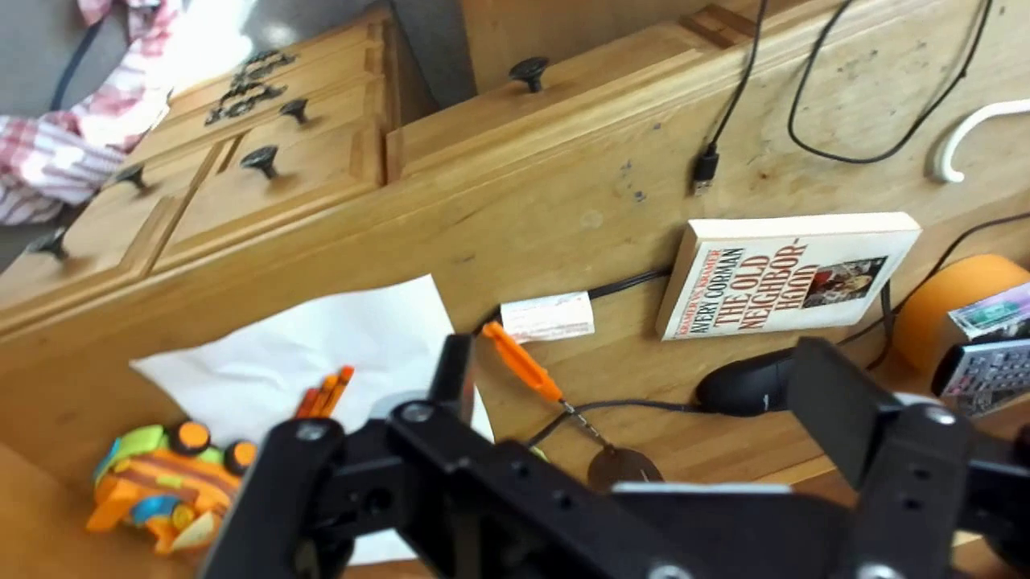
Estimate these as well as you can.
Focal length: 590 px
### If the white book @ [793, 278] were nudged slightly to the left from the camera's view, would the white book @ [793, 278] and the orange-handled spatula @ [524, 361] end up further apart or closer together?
closer together

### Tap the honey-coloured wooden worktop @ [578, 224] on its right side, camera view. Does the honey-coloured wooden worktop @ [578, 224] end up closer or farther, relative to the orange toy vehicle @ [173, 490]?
closer

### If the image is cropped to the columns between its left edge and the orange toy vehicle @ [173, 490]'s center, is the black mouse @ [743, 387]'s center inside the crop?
no

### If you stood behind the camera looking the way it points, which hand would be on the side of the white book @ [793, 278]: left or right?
right

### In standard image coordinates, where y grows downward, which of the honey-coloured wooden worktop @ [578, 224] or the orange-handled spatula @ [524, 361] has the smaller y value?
the honey-coloured wooden worktop

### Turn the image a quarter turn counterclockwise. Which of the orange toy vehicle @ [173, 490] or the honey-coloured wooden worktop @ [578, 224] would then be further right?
the orange toy vehicle

